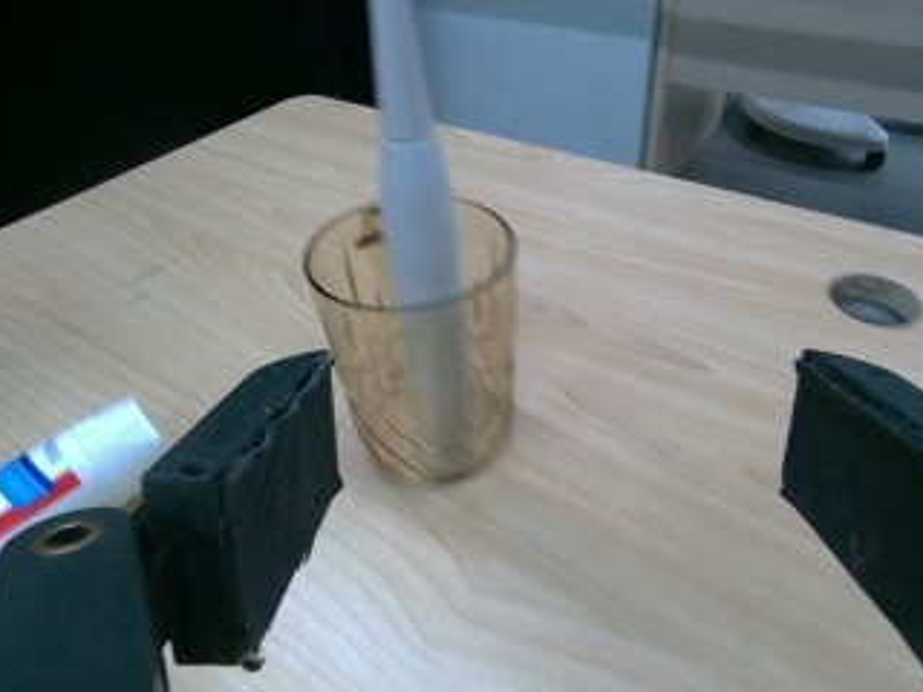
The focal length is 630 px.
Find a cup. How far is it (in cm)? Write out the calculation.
Location: (434, 433)
Opposite edges: (330, 340), (511, 340)
Size in the image = 511 - 330 = 181 px
Physical size ≈ 6.7 cm
Depth = focal length × physical size / size in the image = 630 × 6.7 / 181 = 23.3 cm
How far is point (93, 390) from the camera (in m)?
0.325
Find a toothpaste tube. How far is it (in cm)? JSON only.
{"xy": [82, 468], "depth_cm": 24.5}
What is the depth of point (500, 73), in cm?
150.4
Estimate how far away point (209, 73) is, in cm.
137.5
